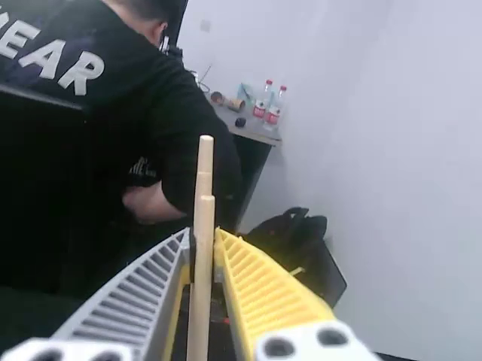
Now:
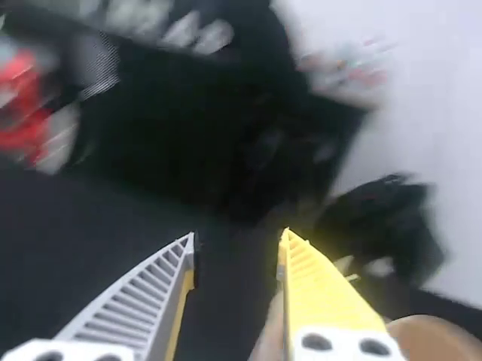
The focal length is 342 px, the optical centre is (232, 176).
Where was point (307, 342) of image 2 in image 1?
on the gripper
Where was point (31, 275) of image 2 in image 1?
out of view
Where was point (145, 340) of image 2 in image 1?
on the gripper
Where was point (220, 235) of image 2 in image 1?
hidden
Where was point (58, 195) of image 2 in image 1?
out of view
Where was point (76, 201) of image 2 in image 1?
out of view
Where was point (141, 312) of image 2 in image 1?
on the gripper
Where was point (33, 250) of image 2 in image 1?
out of view
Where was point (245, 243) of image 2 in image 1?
hidden
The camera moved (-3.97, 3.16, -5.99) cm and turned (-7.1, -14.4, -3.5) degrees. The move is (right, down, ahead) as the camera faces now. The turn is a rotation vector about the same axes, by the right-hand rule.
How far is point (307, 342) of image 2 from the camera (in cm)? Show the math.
In image 1: it moves with the camera, so can't triangulate
Estimated depth: about 7.5 cm
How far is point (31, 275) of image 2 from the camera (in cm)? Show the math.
In image 1: out of view, so can't triangulate
Estimated depth: about 40.5 cm
